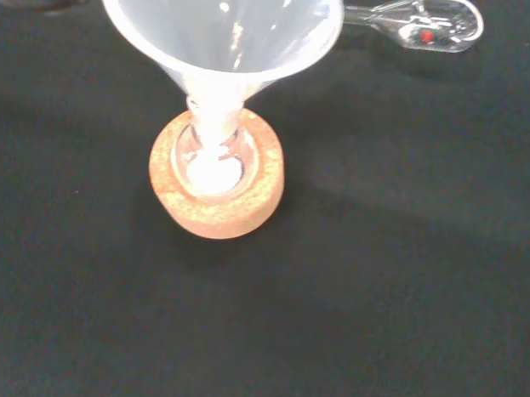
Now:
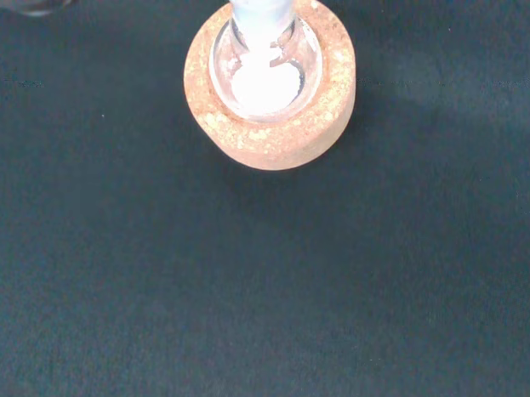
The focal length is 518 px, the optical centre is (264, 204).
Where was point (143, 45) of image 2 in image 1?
[115, 138]
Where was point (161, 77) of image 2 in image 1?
[128, 163]
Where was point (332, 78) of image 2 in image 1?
[265, 170]
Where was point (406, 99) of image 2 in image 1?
[321, 187]
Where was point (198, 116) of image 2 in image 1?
[160, 194]
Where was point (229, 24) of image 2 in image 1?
[188, 127]
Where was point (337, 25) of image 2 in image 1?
[269, 131]
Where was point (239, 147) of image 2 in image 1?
[193, 219]
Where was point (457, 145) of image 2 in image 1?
[358, 223]
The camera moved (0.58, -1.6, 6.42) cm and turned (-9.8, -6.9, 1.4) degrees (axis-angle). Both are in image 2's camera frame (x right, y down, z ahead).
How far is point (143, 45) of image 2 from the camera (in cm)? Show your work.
Match in image 1: (115, 138)
Lens distortion: small
Without the rotation = (115, 138) rotated by (9.8, 6.9, -1.4) degrees = (174, 51)
Parallax in x = 174 − 143 = 31 px
Pixels from centre = 174 − 264 = -90 px
Depth = (focal length × move right − pixels from centre × move ahead) ÷ parallax = (518 × 0.58 − (-90) × 6.42) ÷ 31 = (300.44 − (-577.8)) ÷ 31 = 878.24 ÷ 31 = 28.3 cm
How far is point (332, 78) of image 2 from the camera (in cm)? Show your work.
Match in image 1: (265, 170)
Lens distortion: small
Without the rotation = (265, 170) rotated by (9.8, 6.9, -1.4) degrees = (327, 78)
Parallax in x = 327 − 332 = -5 px, too small to triangulate
Depth by eye ≈ 23.1 cm
